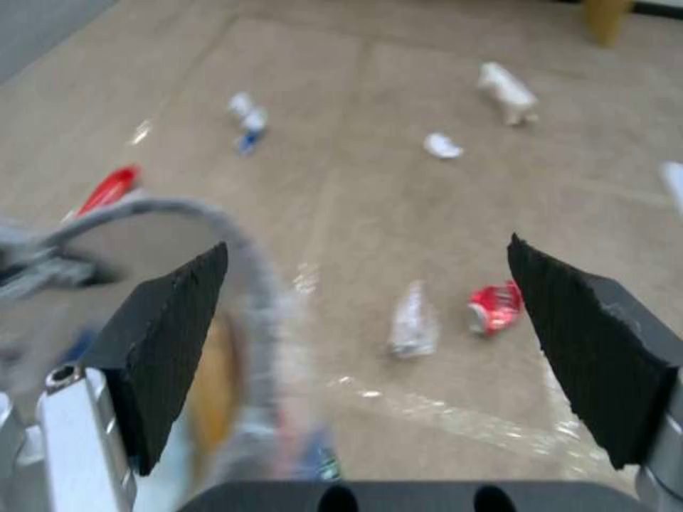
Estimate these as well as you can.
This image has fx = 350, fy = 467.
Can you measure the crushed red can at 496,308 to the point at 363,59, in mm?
1015 millimetres
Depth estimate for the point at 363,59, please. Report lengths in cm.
143.7 centimetres
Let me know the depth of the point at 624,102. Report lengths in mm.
1358 millimetres
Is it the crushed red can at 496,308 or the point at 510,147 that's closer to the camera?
the crushed red can at 496,308
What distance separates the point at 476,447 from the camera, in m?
0.619 metres
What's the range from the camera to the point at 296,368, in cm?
68.3 centimetres
